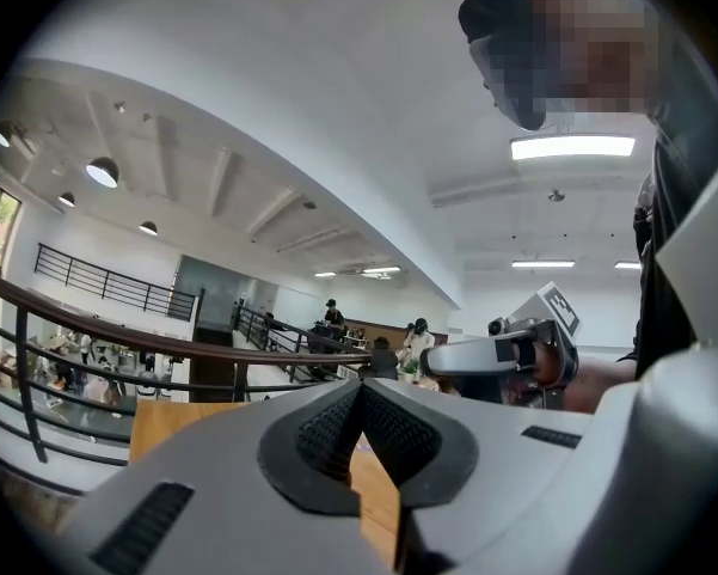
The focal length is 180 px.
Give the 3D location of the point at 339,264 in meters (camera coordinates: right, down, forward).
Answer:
(-0.643, -0.765, 6.002)

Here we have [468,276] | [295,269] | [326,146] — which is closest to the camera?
[326,146]

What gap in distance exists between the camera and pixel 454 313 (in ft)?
14.256

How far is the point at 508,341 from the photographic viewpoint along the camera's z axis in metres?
0.108

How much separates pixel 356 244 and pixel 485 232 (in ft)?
10.270

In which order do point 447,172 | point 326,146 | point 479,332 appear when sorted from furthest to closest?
point 479,332 → point 447,172 → point 326,146

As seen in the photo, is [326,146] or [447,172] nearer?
[326,146]

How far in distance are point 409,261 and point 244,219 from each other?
5.094 meters

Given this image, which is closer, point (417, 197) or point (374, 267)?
point (417, 197)

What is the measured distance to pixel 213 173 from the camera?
112.18 inches

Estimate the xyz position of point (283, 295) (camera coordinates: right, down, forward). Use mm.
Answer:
(-2531, 276, 5814)

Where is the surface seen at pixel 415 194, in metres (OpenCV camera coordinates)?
(0.737, -1.236, 2.174)

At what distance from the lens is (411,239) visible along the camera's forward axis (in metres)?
2.039

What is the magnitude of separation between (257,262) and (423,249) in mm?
5497

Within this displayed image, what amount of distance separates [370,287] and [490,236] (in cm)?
388.3

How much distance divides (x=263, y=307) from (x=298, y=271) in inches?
70.15

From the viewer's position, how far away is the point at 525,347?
0.105 meters

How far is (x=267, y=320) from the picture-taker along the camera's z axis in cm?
368.3

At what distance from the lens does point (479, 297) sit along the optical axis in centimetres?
408.5

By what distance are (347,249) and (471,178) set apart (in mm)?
3722

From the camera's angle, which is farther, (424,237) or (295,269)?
(295,269)

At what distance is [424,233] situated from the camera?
2.359 meters

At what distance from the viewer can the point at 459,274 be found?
152.94 inches
